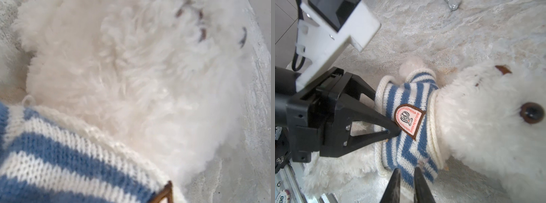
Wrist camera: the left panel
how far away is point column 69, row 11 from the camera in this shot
roughly 11.8 centimeters
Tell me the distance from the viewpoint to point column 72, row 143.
roughly 8.2 centimeters
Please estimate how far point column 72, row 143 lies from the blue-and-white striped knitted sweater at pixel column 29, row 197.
roughly 2.3 centimeters
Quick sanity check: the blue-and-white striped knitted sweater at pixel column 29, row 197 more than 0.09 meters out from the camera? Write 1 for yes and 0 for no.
0
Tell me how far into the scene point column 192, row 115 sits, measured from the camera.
roughly 11.1 centimeters
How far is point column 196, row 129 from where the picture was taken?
roughly 11.4 centimeters
